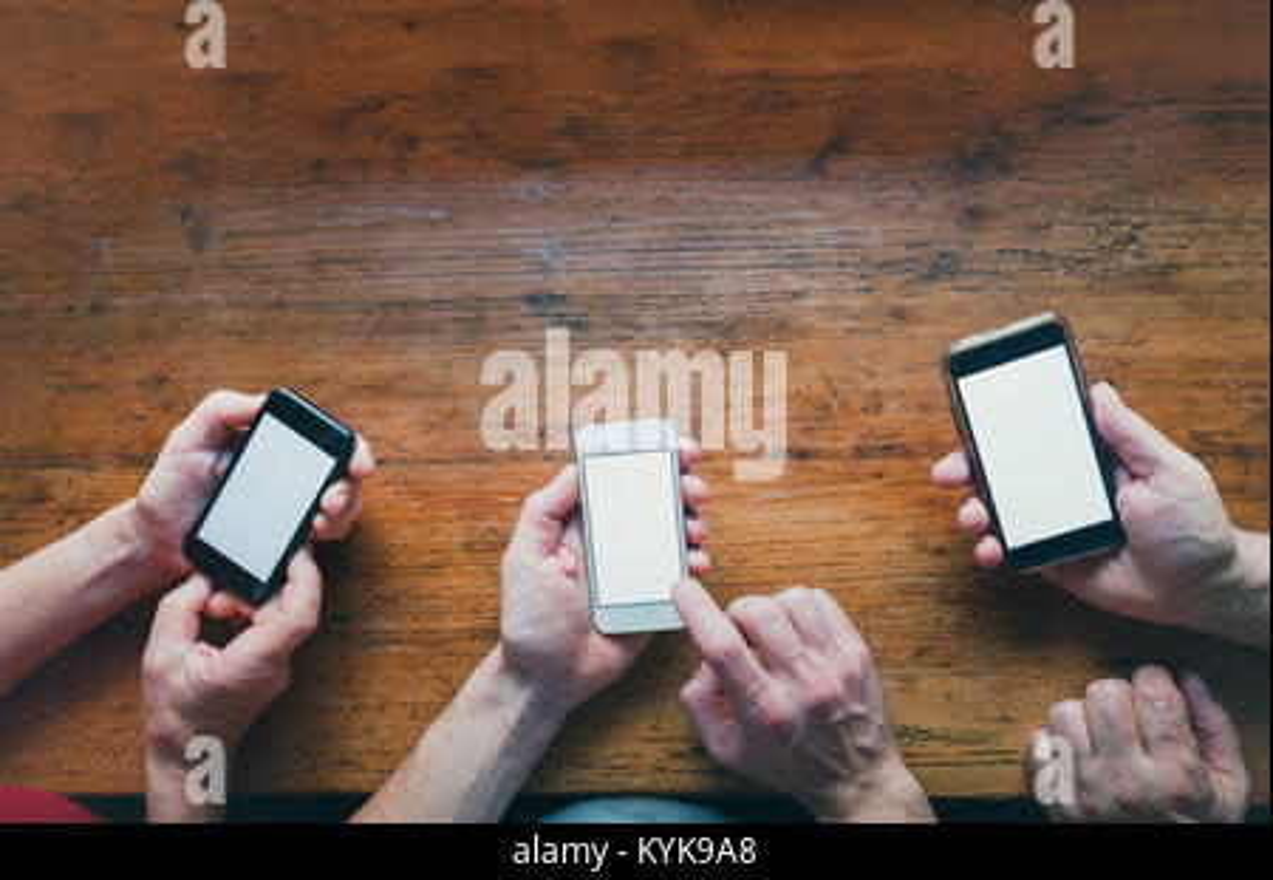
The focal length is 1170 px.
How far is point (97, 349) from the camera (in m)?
0.73
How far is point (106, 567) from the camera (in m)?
0.70
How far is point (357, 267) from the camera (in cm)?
72.0
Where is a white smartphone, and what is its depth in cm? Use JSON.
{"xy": [632, 524], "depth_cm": 67.8}
